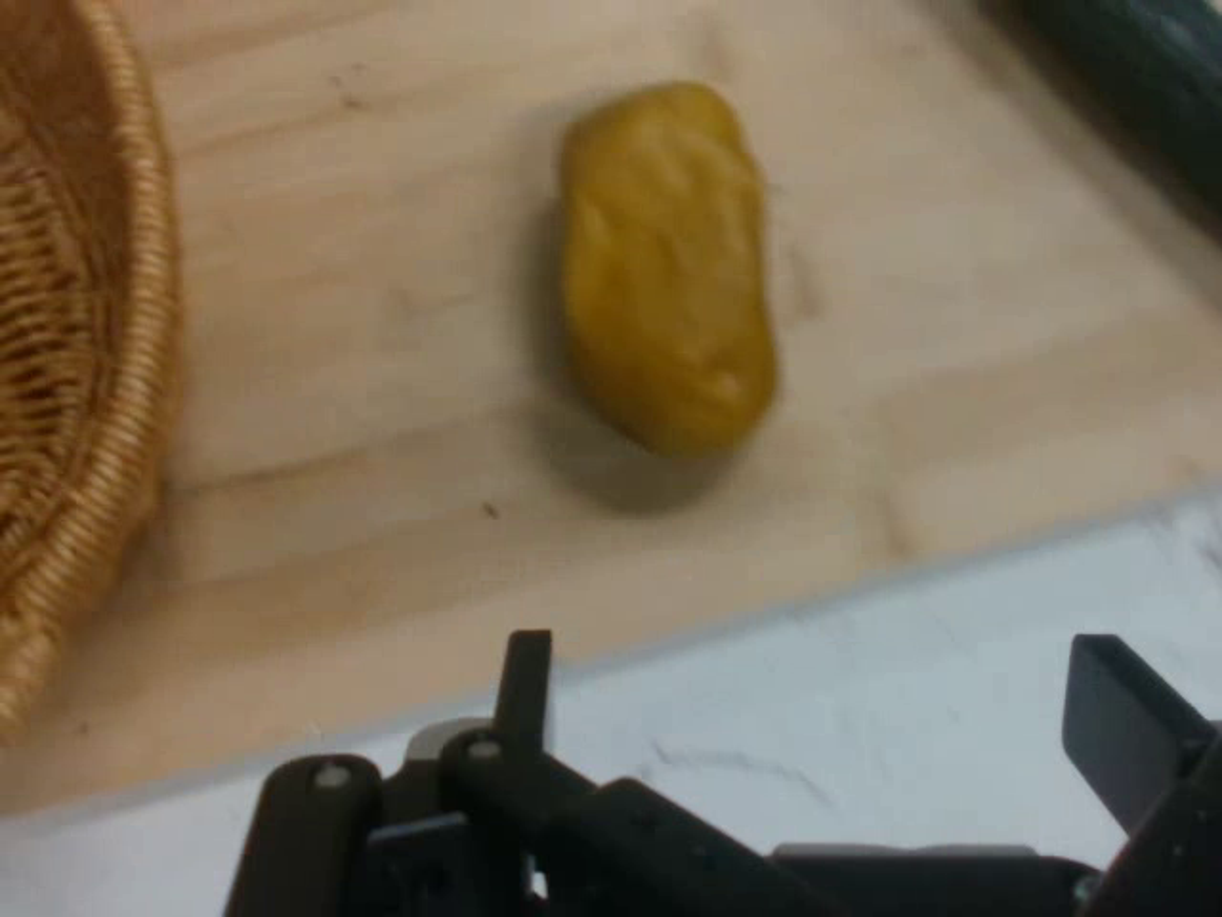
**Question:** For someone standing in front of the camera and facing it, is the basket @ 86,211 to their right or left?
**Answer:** right

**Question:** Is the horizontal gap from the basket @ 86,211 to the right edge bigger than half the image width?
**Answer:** yes

